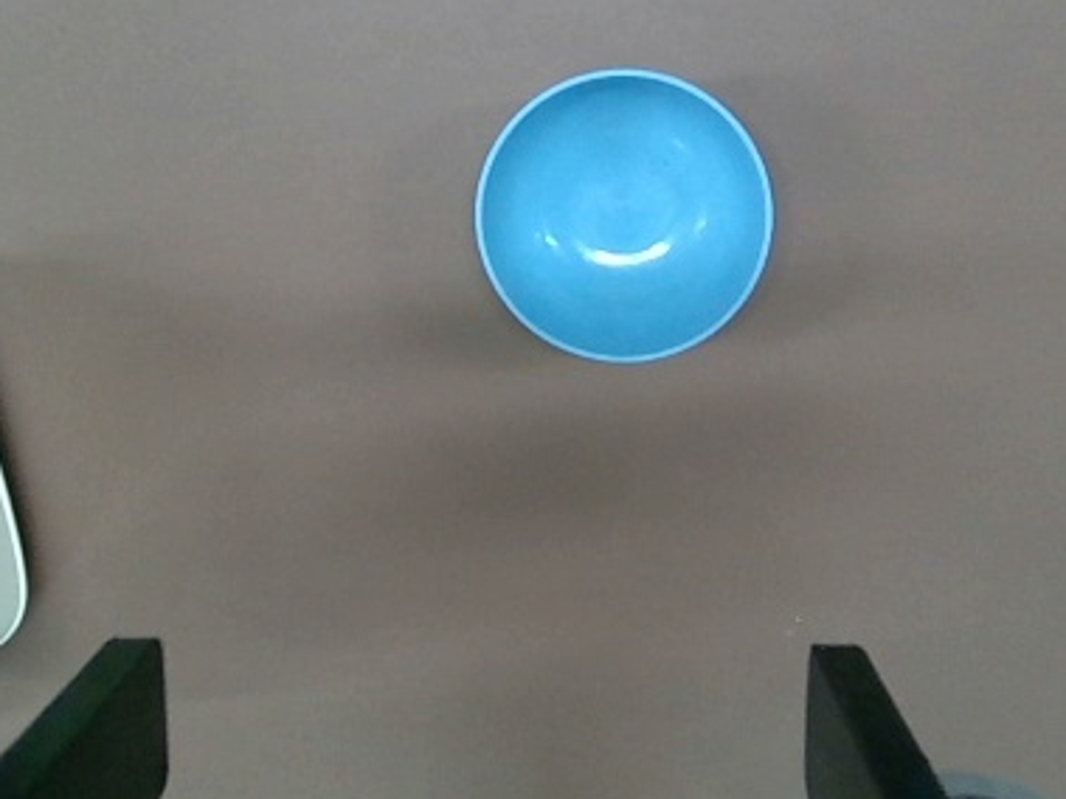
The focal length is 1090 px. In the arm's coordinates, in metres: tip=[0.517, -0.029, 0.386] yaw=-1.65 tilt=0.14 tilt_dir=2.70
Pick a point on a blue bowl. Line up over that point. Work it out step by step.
Blue bowl: at (623, 189)
Spot straight below the gripper: (576, 216)
Gap right in the image ~ 0.023 m
Gap up in the image ~ 0.013 m
Image right, in the arm's axes = (cos(yaw), sin(yaw)) = (cos(-1.65), sin(-1.65)) = (-0.079, -0.997)
Image up, in the arm's axes = (-sin(yaw), cos(yaw)) = (0.997, -0.079)
Move = gap right * image right + gap up * image up = 0.023 * (-0.079, -0.997) + 0.013 * (0.997, -0.079) = (0.011, -0.024) m
Target = tip + move = (0.517, -0.029) + (0.011, -0.024) = (0.528, -0.053) m
Length of the move = sqrt(0.011**2 + (-0.024)**2) = 0.026 m
Already lined up (within 0.02 m)? 0.026 >= 0.02, so no
